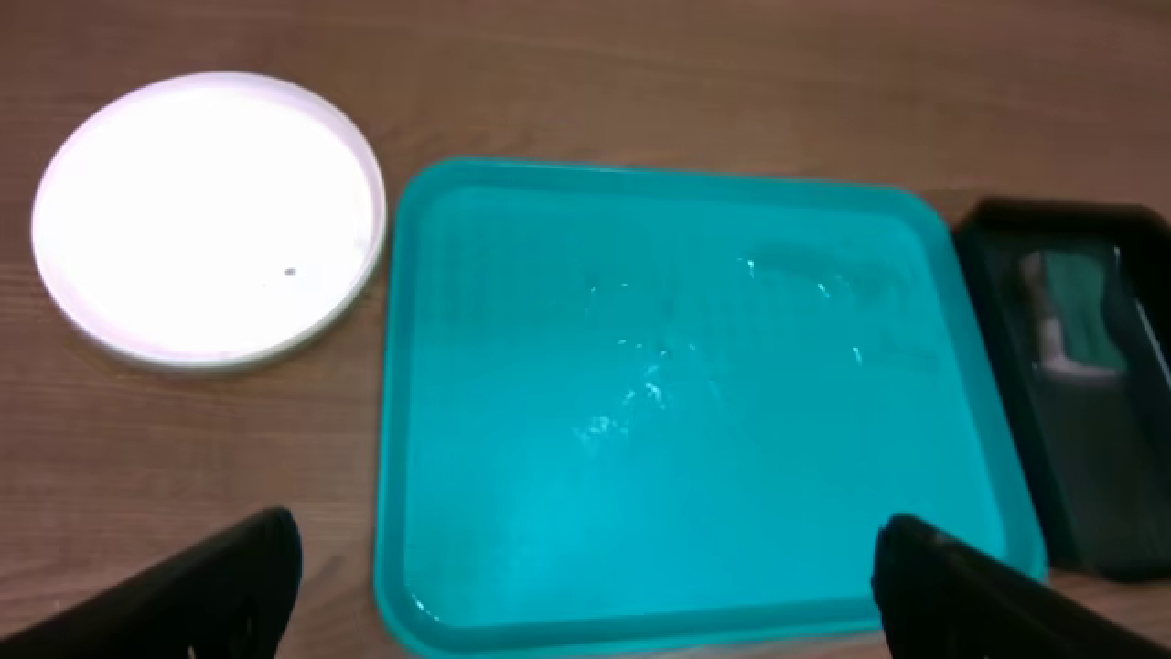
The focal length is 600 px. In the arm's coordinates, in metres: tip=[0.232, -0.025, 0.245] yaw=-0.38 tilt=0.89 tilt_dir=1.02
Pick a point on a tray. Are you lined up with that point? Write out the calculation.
Tray: pixel (688, 390)
Going straight down, the gripper lands at: (492, 575)
Offset right in the picture ~ 0.118 m
Offset up in the picture ~ 0.113 m
Picture right, in the arm's axes = (cos(yaw), sin(yaw)) = (cos(-0.38), sin(-0.38)) = (0.929, -0.371)
Picture up, in the arm's axes = (-sin(yaw), cos(yaw)) = (0.371, 0.929)
Move = offset right * picture right + offset up * picture up = 0.118 * (0.929, -0.371) + 0.113 * (0.371, 0.929) = (0.152, 0.061) m
Target = tip + move = (0.232, -0.025) + (0.152, 0.061) = (0.384, 0.036) m
Distance to move = sqrt(0.152**2 + 0.061**2) = 0.164 m
Lined up (within 0.02 m)? 0.164 >= 0.02, so no
